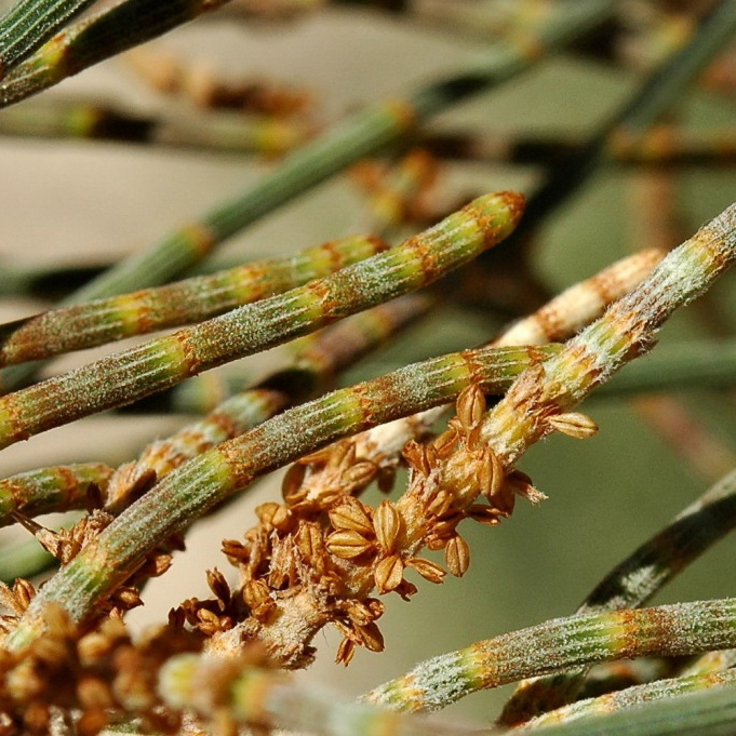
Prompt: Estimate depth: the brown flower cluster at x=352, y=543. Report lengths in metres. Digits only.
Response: 0.051

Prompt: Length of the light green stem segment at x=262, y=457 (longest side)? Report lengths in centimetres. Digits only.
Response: 1.7

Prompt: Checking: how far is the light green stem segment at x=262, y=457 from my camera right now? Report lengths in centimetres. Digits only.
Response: 5.0

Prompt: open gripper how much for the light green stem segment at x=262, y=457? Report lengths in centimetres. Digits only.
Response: 0.1

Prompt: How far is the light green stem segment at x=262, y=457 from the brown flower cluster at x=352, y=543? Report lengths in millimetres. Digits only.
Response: 4

